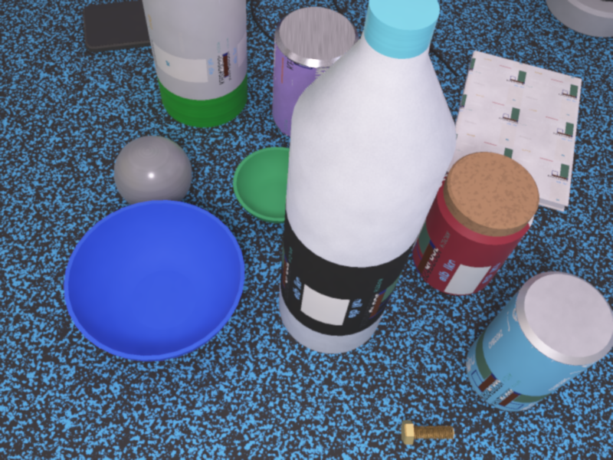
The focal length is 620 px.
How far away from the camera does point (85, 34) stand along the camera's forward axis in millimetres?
659

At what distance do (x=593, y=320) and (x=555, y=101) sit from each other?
32.6cm

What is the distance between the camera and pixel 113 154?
592 mm

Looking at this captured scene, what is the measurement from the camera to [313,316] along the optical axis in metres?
0.450

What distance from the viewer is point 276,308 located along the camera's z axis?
0.523m

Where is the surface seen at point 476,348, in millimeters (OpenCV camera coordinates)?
(132, 92, 481)

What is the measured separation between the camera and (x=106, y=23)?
66.9 centimetres

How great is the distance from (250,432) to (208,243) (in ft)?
0.514

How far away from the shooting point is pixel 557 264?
1.846 ft

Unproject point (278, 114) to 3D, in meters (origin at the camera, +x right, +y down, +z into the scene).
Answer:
(-0.027, -0.112, 0.598)

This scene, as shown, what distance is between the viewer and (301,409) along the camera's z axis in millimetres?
481

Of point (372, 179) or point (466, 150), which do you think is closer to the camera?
point (372, 179)

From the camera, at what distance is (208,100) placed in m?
0.583

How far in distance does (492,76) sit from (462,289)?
26.6cm

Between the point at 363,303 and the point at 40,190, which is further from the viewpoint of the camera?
the point at 40,190

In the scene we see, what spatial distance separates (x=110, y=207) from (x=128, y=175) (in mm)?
62

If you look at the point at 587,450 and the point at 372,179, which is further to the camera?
the point at 587,450
